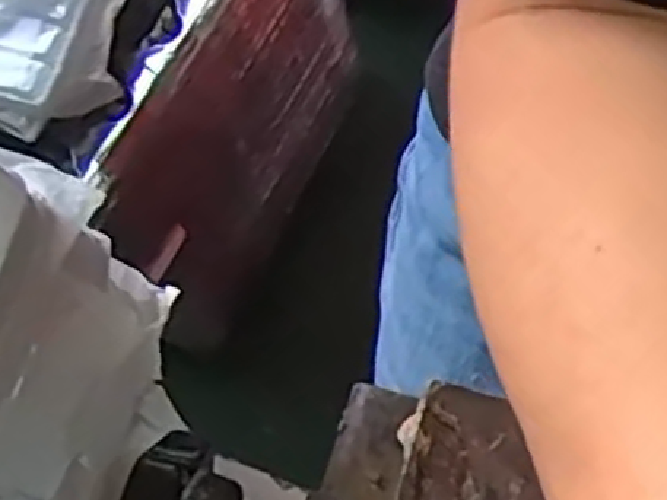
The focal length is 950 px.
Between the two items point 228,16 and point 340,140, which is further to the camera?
point 340,140

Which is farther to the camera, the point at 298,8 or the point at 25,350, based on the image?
the point at 298,8

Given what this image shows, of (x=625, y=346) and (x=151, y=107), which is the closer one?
(x=625, y=346)

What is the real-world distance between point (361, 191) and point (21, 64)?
46.0cm

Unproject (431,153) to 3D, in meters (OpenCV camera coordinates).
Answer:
(0.050, -0.048, 0.473)

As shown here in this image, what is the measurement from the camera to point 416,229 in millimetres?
470

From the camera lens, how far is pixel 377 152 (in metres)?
1.10

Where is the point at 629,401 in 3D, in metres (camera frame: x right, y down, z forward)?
(0.053, 0.027, 0.163)

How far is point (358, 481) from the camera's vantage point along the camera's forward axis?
0.954ft

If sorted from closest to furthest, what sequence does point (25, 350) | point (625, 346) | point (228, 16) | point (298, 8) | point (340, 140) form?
point (625, 346) → point (25, 350) → point (228, 16) → point (298, 8) → point (340, 140)

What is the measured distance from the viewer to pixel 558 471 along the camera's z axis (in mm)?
173

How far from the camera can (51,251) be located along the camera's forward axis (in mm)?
273

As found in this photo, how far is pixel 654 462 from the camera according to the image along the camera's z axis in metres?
0.16

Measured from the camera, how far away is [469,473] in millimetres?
239

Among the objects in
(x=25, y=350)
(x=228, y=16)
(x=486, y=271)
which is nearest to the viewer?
(x=486, y=271)

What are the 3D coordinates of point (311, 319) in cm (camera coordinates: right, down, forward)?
(-2.1, 7.7, 105.6)

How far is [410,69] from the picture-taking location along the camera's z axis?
110.5 centimetres

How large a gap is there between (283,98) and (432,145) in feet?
1.57

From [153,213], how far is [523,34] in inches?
24.48

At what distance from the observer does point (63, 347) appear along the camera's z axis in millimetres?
280

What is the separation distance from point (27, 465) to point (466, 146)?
154 mm

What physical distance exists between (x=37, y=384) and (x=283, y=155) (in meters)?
0.72

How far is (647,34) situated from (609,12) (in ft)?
0.03
